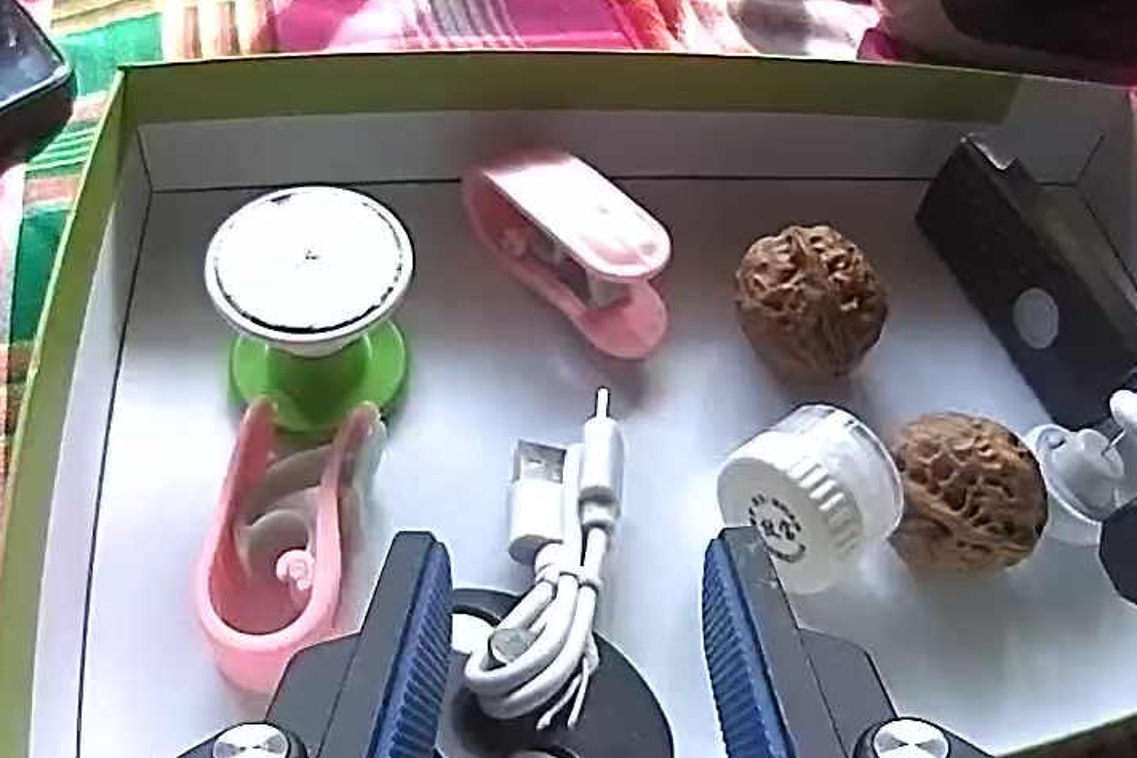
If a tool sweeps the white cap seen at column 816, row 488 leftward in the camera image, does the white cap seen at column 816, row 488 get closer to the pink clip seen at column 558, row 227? yes
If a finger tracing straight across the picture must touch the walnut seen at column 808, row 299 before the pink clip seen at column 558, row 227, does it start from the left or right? right
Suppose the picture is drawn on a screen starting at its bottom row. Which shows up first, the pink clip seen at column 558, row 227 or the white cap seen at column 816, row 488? the white cap
